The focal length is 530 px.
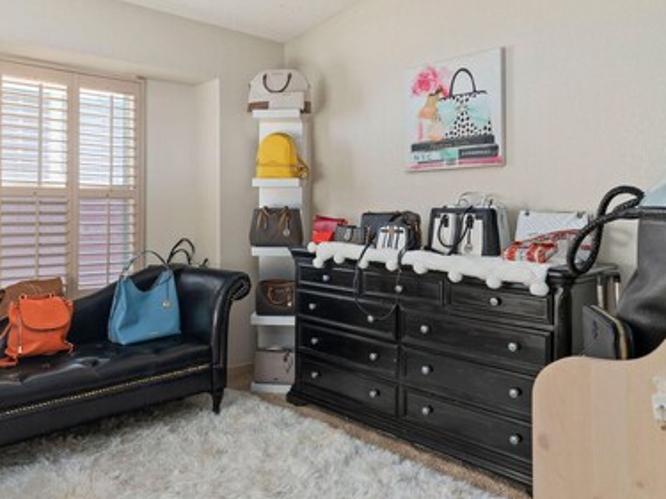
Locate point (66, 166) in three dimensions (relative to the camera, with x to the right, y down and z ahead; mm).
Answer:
(-1825, -570, 3475)

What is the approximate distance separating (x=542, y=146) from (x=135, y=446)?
265 cm

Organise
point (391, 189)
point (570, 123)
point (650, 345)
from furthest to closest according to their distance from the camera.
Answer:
1. point (391, 189)
2. point (570, 123)
3. point (650, 345)

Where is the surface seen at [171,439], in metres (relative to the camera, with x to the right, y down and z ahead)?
(-0.87, 1.01, 2.79)

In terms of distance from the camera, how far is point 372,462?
266 centimetres

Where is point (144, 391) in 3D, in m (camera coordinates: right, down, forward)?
(-1.03, 0.77, 2.83)

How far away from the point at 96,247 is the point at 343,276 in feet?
5.90

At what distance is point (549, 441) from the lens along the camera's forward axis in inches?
36.8

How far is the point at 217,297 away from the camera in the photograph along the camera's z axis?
3.18 meters

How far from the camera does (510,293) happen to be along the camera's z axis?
2.52 m

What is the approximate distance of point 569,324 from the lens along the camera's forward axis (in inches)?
95.5

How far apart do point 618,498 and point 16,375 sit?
253 cm

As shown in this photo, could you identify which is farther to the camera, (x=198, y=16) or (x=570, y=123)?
(x=198, y=16)

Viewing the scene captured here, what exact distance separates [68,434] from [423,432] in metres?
1.92

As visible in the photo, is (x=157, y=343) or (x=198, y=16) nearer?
(x=157, y=343)

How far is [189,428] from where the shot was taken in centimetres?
294

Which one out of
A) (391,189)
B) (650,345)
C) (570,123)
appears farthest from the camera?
(391,189)

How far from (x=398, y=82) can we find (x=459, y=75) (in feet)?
1.54

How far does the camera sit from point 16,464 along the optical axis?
97.9 inches

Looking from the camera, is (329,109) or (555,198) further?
(329,109)

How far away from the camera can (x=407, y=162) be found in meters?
3.48

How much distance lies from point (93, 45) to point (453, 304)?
2.71m

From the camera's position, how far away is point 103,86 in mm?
3637
